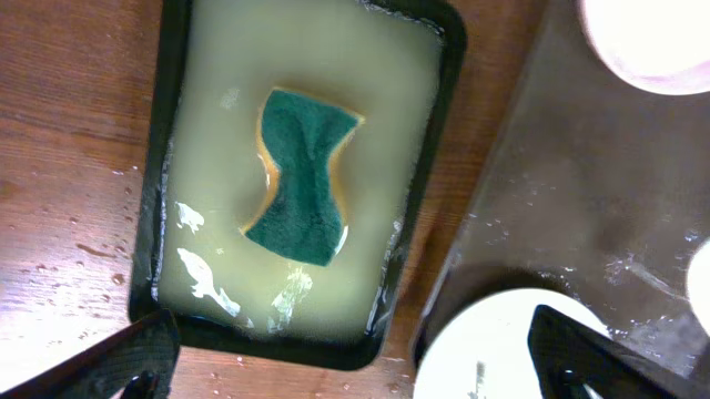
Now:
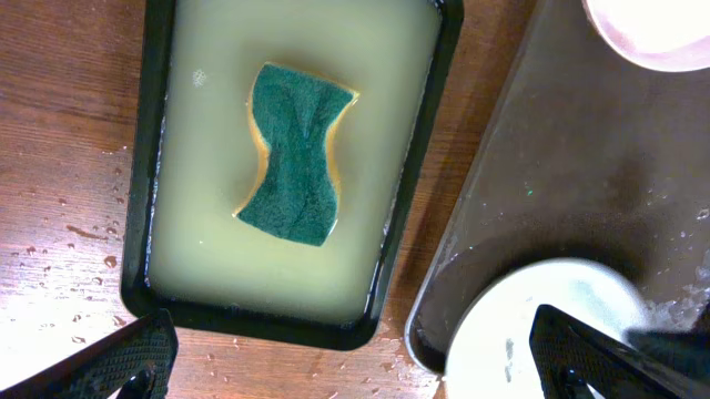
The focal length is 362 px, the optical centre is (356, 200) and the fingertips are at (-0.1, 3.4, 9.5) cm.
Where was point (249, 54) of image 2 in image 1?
[258, 80]
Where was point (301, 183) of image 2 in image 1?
[307, 204]
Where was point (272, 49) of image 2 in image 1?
[280, 74]
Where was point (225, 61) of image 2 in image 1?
[236, 84]
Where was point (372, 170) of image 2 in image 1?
[377, 191]
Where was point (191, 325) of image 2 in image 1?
[196, 344]
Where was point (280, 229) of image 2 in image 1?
[286, 249]
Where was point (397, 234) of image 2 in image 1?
[402, 254]
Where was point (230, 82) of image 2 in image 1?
[240, 105]
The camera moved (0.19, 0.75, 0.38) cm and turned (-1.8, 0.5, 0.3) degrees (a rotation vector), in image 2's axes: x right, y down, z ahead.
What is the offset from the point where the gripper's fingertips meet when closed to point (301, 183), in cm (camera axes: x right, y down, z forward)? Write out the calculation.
Match in image 1: (307, 204)
Lens distortion: small
With the camera's turn undone = (307, 204) rotated by (1.8, -0.5, -0.3) degrees = (304, 193)
Parallax in y = 193 - 183 = 10 px
Pixels from centre = 193 - 200 = -7 px
Depth = (focal length * move down - pixels from centre * move ahead) / parallax = (362 * 0.75 - (-7) * 0.38) / 10 = (271.5 - (-2.66)) / 10 = 274.16 / 10 = 27.4 cm
Right of the camera = (x - centre x) * depth / focal length = (301 - 356) * 27.4 / 362 = -4.2 cm
Down from the camera = (y - centre y) * depth / focal length = (183 - 200) * 27.4 / 362 = -1.3 cm
Offset = (right, down, depth) - fingertips = (-4.2, -1.3, 27.4) - (-0.1, 3.4, 9.5) = (-4.1, -4.7, 17.9) cm
Would the fingertips close on that exact spot? no
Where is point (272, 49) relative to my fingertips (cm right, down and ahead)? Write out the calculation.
Match in image 1: (280, 74)
Lens distortion: small, but the shift is too small to rely on once the turn is undone
Depth by eye ≈ 25.9 cm
Right of the camera = (x - centre x) * depth / focal length = (272 - 356) * 25.9 / 362 = -6.0 cm
Down from the camera = (y - centre y) * depth / focal length = (49 - 200) * 25.9 / 362 = -10.8 cm
Offset = (right, down, depth) - fingertips = (-6.0, -10.8, 25.9) - (-0.1, 3.4, 9.5) = (-5.9, -14.2, 16.4) cm
Would the fingertips close on that exact spot? no
